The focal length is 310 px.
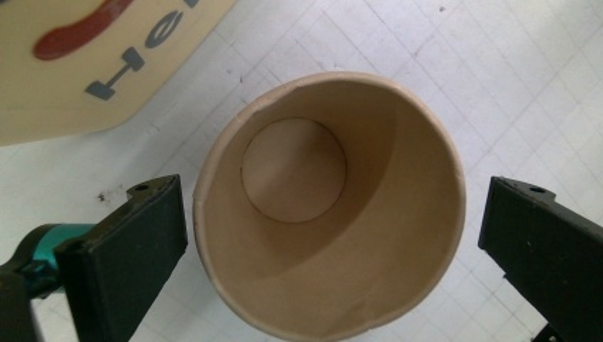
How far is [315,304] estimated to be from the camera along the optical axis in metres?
0.10

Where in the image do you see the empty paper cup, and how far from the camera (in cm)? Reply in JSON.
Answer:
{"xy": [327, 207], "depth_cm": 16.3}

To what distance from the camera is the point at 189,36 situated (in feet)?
0.40

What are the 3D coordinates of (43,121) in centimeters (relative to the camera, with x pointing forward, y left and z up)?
(7.9, 6.7, 1.3)

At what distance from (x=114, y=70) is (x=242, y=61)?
0.226ft

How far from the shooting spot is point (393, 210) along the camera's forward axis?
4.56 inches

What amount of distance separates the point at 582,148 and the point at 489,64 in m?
0.09

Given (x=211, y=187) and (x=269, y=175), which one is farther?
(x=269, y=175)

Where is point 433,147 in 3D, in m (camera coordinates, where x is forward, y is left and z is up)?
(0.089, -0.038, 0.007)

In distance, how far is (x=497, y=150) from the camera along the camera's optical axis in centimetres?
17.9

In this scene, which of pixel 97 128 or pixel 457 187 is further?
pixel 97 128

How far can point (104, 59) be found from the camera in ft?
0.26

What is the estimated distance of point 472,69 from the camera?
16.9cm

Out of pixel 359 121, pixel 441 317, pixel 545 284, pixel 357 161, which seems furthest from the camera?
pixel 441 317

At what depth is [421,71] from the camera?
6.46 inches

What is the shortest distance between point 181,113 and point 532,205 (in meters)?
0.14

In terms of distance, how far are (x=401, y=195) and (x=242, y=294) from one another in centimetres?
6.4

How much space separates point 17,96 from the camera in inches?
2.41
